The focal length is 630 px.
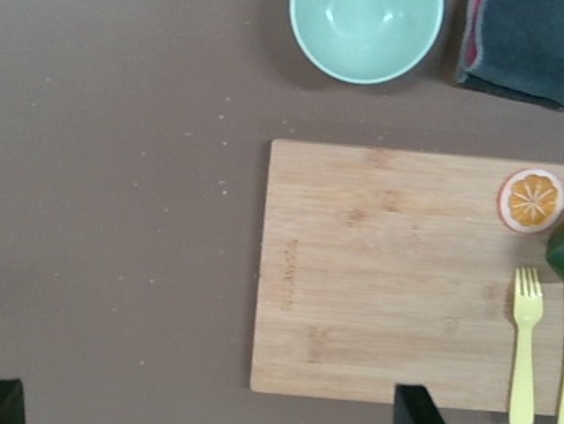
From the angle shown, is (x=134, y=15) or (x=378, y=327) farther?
(x=378, y=327)

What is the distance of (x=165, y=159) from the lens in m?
0.561

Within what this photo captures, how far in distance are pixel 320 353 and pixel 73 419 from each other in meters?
0.252

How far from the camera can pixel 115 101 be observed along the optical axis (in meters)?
0.549

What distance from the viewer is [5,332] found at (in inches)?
23.44

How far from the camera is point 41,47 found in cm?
53.7

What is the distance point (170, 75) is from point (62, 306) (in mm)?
242

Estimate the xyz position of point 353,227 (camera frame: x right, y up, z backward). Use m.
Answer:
(0.063, -0.013, -0.563)

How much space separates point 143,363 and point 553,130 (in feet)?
1.431

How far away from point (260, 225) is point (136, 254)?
119 mm

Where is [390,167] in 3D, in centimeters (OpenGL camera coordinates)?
(9.4, 4.0, -55.2)

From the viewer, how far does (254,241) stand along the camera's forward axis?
579 millimetres

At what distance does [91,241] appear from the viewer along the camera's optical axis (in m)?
0.577

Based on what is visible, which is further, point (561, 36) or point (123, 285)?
point (123, 285)

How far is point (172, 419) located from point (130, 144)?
27.1cm

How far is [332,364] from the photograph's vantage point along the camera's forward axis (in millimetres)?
593

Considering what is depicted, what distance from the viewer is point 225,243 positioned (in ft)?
1.901

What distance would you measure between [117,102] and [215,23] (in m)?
0.113

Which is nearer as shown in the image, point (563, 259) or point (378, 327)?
point (563, 259)

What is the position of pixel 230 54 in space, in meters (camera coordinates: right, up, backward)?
(-0.046, 0.139, -0.542)

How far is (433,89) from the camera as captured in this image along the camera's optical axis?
55.2cm
